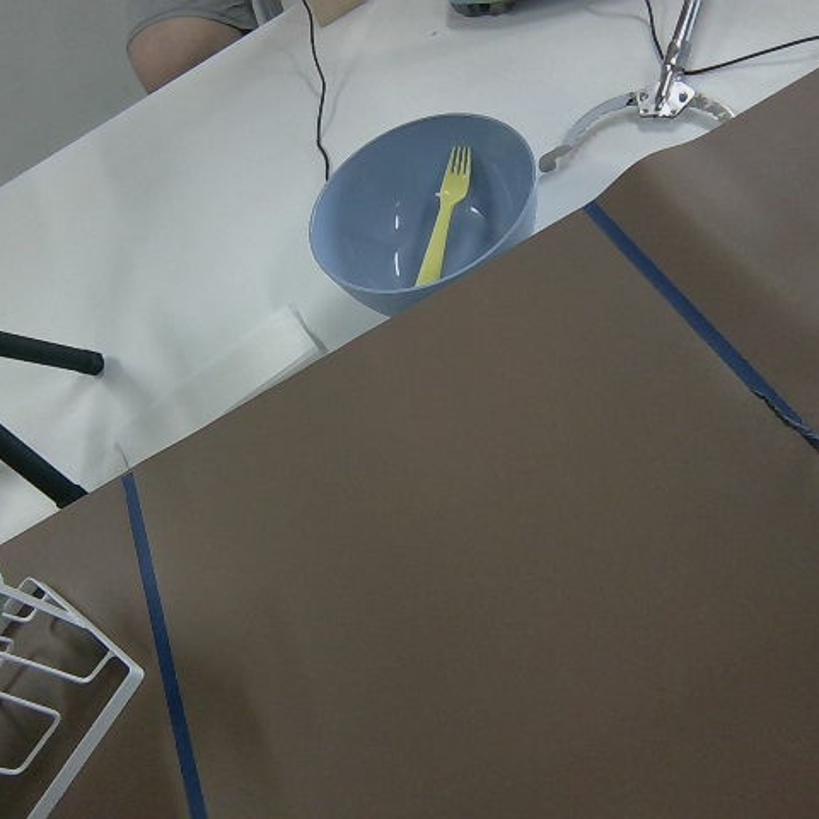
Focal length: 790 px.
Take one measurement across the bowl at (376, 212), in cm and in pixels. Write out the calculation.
Real size ≈ 19.2 cm
Edge pixels: (321, 265), (525, 143)
Size in pixels = √((525 − 321)² + (265 − 143)²) = 238 px
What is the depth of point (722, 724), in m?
0.382
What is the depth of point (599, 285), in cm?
53.3
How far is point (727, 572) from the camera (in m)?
0.415
